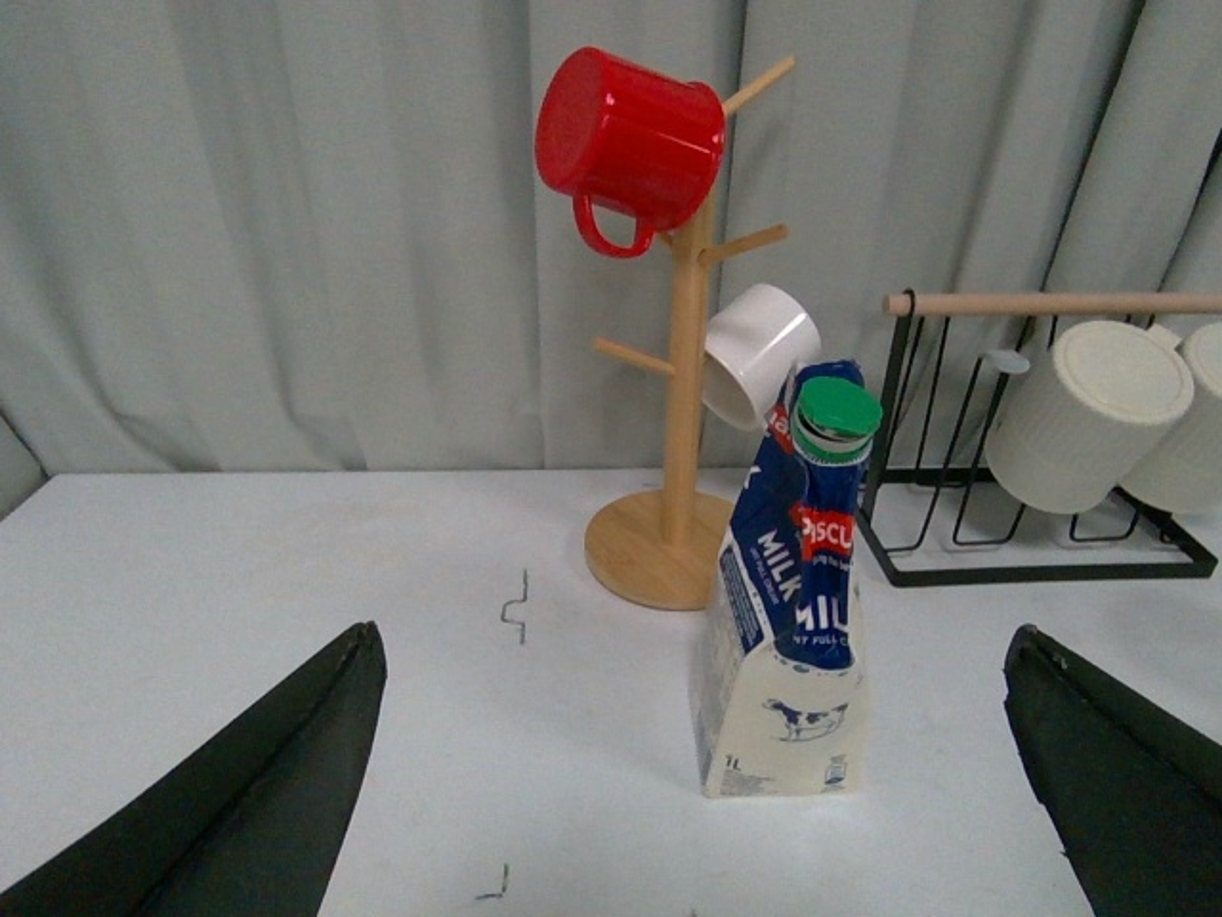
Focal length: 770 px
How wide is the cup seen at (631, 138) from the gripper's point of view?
About 8.7 cm, judging by the image.
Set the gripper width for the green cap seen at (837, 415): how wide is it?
Around 2.8 cm, I'd say.
